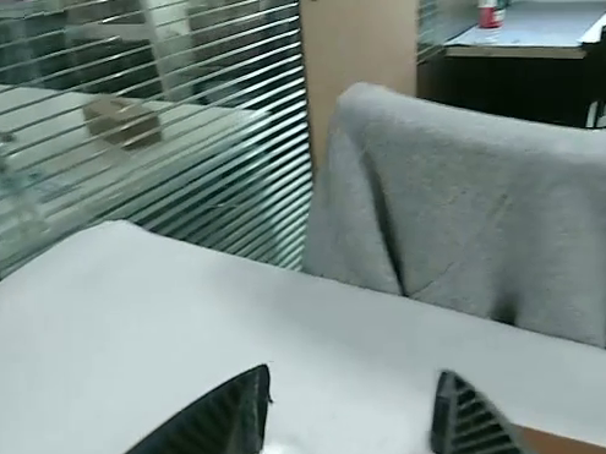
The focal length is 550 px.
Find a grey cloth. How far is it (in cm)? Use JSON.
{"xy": [519, 220], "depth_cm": 44.3}
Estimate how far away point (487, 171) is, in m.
0.44
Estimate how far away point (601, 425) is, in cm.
41.3
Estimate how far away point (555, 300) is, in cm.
46.4
